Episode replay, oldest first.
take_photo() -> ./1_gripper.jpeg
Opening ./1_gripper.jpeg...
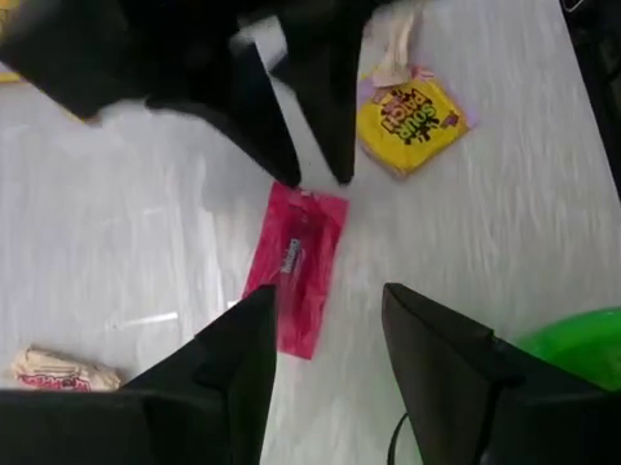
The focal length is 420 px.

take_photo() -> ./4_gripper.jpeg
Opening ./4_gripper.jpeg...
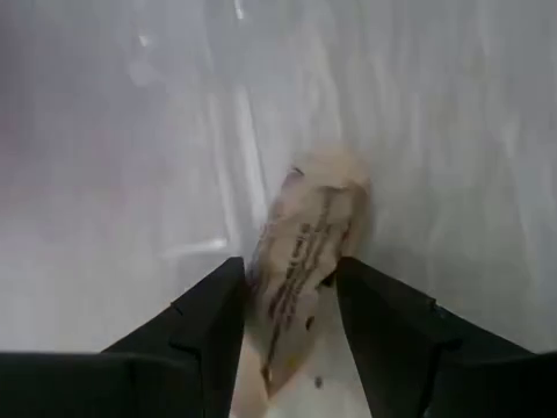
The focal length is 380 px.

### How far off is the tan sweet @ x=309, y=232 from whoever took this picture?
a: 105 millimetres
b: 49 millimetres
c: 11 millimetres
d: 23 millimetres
a

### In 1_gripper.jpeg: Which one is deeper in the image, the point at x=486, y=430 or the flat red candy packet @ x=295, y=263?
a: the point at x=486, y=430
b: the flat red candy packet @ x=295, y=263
b

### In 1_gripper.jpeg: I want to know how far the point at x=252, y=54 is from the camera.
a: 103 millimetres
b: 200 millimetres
b

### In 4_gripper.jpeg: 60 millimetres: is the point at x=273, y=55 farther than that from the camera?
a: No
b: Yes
b

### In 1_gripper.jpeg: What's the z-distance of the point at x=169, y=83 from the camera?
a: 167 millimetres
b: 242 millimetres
a

